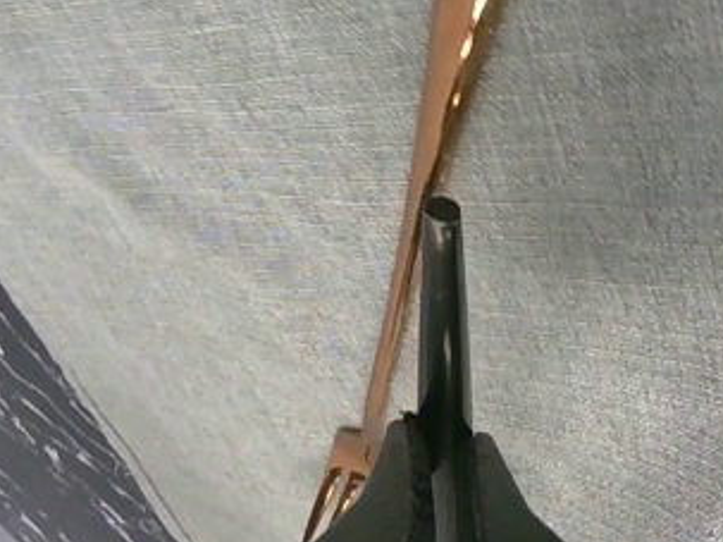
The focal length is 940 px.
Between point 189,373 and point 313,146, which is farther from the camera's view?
point 189,373

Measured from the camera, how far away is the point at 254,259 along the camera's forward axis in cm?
22.2

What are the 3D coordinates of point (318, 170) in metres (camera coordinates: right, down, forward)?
(-0.008, -0.020, 0.188)

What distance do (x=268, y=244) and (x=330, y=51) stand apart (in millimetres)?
61

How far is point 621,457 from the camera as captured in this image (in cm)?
18.0

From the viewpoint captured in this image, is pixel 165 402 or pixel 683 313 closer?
pixel 683 313

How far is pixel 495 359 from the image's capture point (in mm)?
189

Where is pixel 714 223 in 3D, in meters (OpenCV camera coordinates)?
(0.052, -0.007, 0.135)

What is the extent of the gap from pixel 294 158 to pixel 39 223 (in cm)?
12.6

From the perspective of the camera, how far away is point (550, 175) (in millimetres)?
150

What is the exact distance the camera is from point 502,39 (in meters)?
0.141

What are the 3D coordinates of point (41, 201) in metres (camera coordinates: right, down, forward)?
(-0.089, -0.019, 0.275)

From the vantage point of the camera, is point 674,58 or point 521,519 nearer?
point 521,519

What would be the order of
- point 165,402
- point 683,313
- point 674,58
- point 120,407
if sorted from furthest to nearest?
point 120,407, point 165,402, point 683,313, point 674,58

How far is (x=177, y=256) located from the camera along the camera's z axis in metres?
0.246

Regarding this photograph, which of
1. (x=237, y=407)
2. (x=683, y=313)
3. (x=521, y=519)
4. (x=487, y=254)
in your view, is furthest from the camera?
(x=237, y=407)

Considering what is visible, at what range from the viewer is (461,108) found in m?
0.154

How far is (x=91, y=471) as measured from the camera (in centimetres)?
42.6

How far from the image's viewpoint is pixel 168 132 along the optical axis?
0.702 feet

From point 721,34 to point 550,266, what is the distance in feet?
0.181

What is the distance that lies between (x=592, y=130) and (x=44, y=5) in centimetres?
13.2

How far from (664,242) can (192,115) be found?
0.348 feet

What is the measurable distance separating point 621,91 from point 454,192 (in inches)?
1.65
